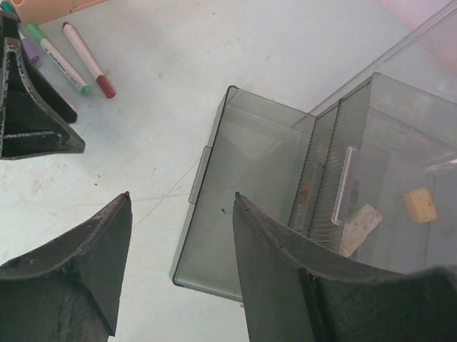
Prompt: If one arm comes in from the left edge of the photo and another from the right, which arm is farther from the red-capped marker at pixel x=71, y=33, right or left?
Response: right

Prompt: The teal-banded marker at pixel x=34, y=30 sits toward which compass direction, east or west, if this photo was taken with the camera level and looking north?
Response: west

